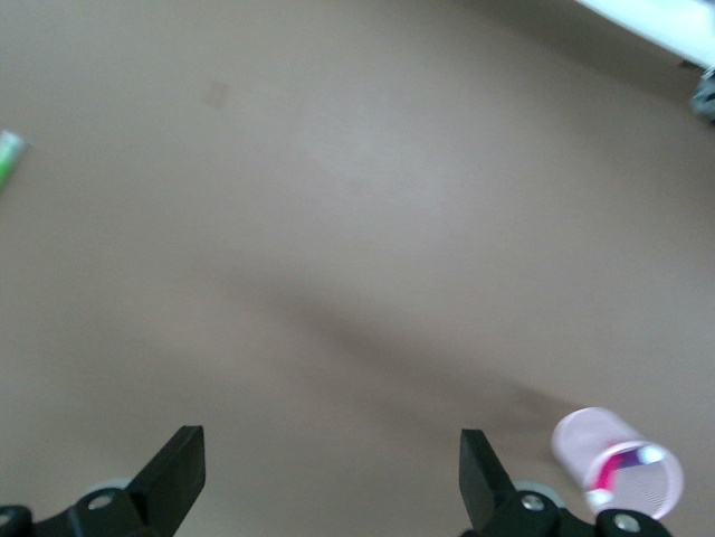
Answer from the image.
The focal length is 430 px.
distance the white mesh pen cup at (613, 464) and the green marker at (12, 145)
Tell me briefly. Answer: roughly 77.0cm
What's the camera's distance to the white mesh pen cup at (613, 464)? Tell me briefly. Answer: Depth: 44.4cm.
